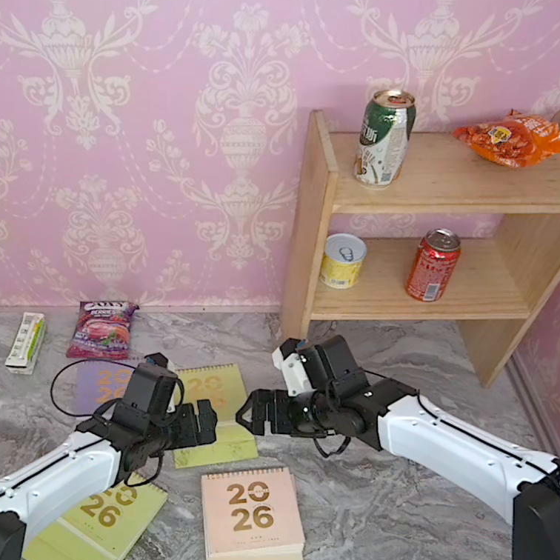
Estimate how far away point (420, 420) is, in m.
0.600
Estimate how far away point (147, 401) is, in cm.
70.2
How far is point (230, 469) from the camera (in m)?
0.988
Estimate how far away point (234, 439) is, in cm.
102.1
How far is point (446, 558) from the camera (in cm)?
88.3
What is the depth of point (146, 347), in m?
1.169
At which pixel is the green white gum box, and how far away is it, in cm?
(24, 352), 109.5 cm
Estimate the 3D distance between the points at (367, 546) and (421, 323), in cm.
54.3
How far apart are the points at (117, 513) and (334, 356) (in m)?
0.458
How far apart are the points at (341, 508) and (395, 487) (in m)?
0.110
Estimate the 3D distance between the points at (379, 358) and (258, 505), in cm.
44.7
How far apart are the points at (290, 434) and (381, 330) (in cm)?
50.7
